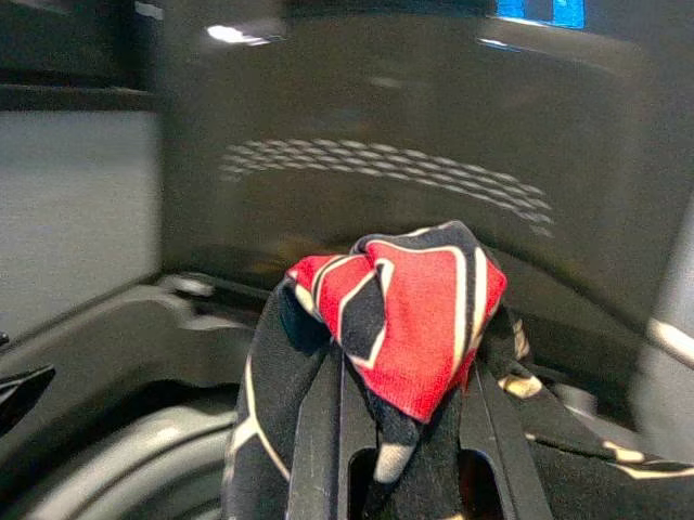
Query: i need the depth for the surface at [516, 419]
(Unit: centimeters) Return JSON.
Result: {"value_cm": 7.5}
Query: From where the camera stands, is the garment at [400, 313] or the surface at [205, 22] closer? Return JSON.
Result: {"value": "garment at [400, 313]"}
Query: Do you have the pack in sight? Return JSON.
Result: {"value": false}
Query: From this vantage point, how far off is the surface at [625, 259]? (Unit: centimeters) Return JSON.
Result: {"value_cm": 26.4}
